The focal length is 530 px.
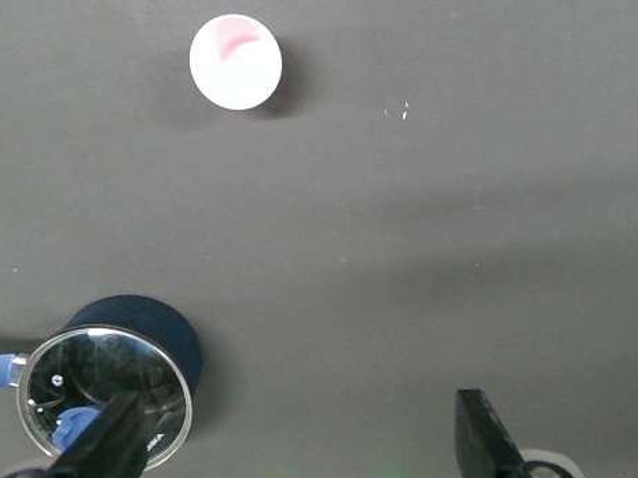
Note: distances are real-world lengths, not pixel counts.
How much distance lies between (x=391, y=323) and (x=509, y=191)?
194 mm

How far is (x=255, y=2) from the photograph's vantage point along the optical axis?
0.497 metres

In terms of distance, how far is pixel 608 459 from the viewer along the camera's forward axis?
664mm

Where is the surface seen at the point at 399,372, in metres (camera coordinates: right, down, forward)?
(0.094, 0.157, 0.624)

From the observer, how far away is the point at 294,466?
667 mm

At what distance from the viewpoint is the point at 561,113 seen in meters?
0.528

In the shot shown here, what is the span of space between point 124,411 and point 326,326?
471mm

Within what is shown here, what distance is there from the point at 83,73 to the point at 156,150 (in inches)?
3.88

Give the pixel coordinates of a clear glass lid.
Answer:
[106,386]

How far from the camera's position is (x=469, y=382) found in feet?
2.062

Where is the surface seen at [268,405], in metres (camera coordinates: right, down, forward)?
(-0.059, 0.198, 0.638)

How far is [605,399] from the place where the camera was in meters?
0.636

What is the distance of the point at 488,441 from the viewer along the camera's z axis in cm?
12.0

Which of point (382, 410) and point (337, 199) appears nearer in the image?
point (337, 199)

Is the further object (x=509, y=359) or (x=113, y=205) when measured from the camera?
(x=509, y=359)

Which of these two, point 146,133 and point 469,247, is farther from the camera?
point 469,247

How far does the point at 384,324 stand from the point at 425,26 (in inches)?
12.56

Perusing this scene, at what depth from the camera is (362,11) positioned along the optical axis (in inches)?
19.63
